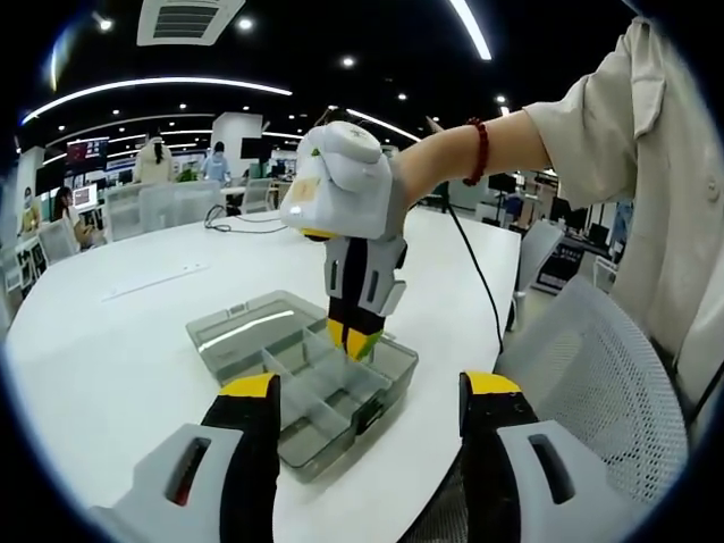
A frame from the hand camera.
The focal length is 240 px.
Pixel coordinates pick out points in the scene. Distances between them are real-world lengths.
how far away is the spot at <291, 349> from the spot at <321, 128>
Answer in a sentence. distance from the spot at <321, 128> to the spot at <291, 349> is roughly 21.2 centimetres
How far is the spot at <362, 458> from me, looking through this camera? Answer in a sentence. In this image, the depth of the spot at <362, 458> is roughly 15.6 centimetres.
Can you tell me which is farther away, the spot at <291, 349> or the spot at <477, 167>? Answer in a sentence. Between the spot at <477, 167> and the spot at <291, 349>, the one that lies farther from the camera is the spot at <291, 349>.
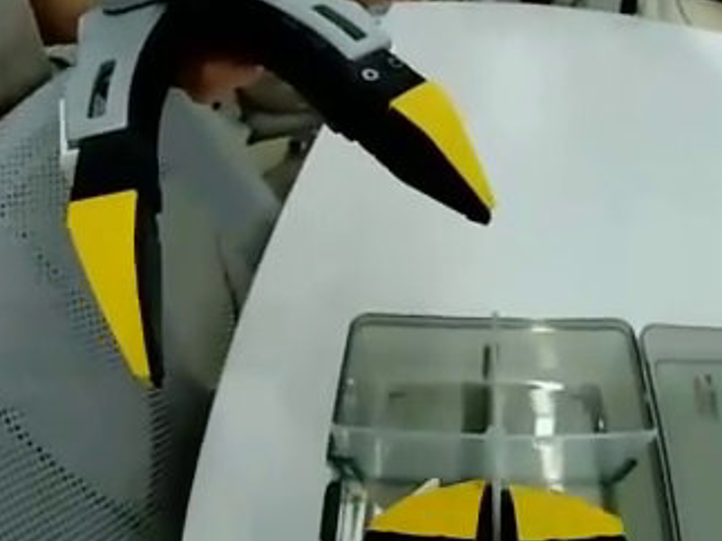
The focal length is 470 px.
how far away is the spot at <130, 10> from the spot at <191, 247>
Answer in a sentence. distance from the spot at <191, 247> to the spot at <130, 10> is roughly 17.2 centimetres
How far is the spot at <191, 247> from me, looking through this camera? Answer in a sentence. In this image, the depth of the spot at <191, 247> is roughly 28.8 centimetres.
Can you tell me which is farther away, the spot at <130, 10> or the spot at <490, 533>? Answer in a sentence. Between the spot at <490, 533> and the spot at <130, 10>, the one that lies farther from the camera is the spot at <130, 10>.
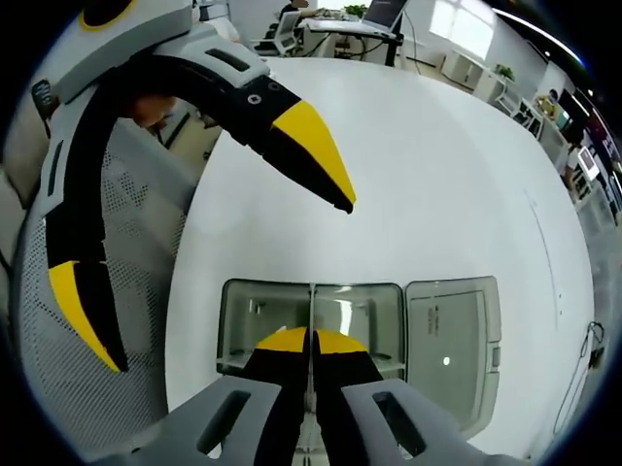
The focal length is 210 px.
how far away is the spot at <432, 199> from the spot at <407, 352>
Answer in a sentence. distance from the spot at <407, 352> to the spot at <432, 199> is roughly 17.8 centimetres
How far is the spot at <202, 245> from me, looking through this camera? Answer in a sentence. In this image, the depth of the spot at <202, 245> is roughly 18.3 centimetres.
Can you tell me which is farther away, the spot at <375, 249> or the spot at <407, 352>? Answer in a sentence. Between the spot at <407, 352> and the spot at <375, 249>, the one that lies farther from the camera is the spot at <375, 249>.
